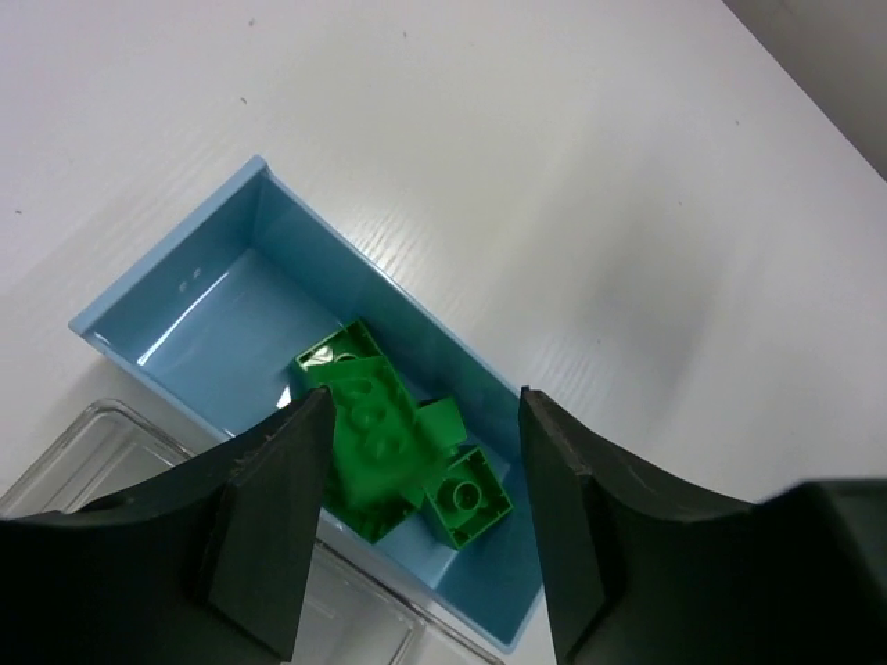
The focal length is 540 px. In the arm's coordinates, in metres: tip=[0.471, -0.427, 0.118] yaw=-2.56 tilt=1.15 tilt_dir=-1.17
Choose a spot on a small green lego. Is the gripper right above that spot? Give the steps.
Small green lego: at (466, 498)
Going straight down, the gripper lands at: (370, 419)
Offset right in the image ≈ 0.048 m
Offset up in the image ≈ -0.031 m
Image right, in the arm's axes = (cos(yaw), sin(yaw)) = (cos(-2.56), sin(-2.56)) = (-0.836, -0.549)
Image up, in the arm's axes = (-sin(yaw), cos(yaw)) = (0.549, -0.836)
Move = offset right · image right + offset up · image up = 0.048 · (-0.836, -0.549) + (-0.031) · (0.549, -0.836) = (-0.057, 0.000) m
Target = tip + move = (0.471, -0.427) + (-0.057, 0.000) = (0.414, -0.427) m
Distance to move = √((-0.057)² + 0.000²) = 0.057 m
Lined up (within 0.02 m)? 0.057 ≥ 0.02, so no
